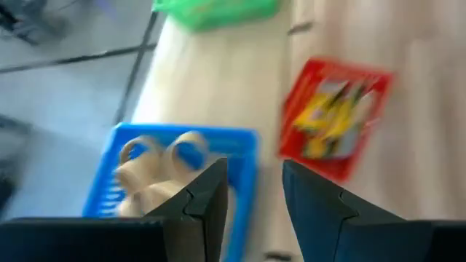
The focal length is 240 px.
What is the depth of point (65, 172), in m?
1.75
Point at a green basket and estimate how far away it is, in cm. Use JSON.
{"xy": [202, 14], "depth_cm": 50.6}
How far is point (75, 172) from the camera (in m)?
1.70
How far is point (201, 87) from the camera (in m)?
0.48
